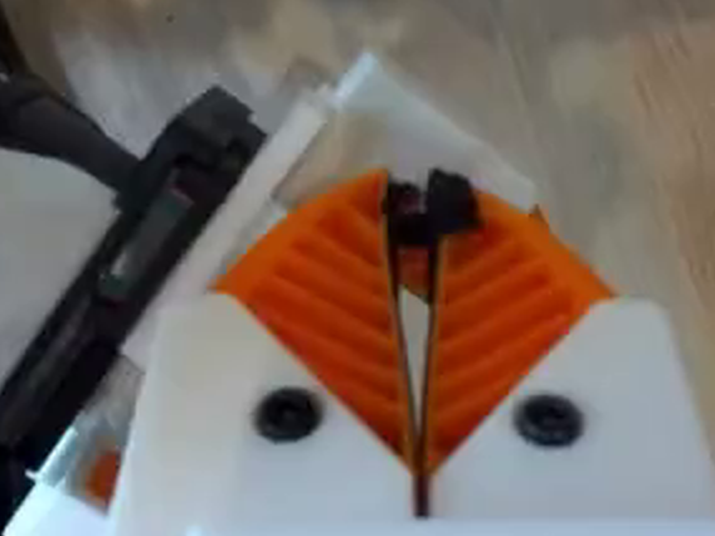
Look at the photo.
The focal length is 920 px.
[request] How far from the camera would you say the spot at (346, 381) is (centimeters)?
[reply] Somewhere near 14.5 cm.
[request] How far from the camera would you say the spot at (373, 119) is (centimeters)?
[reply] Somewhere near 21.3 cm.
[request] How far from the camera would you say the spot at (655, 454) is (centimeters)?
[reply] Somewhere near 12.6 cm.
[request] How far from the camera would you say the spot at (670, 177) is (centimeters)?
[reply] Somewhere near 39.6 cm.
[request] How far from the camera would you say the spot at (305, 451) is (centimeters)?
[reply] Somewhere near 12.6 cm.
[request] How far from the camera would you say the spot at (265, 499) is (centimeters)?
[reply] Somewhere near 11.9 cm.
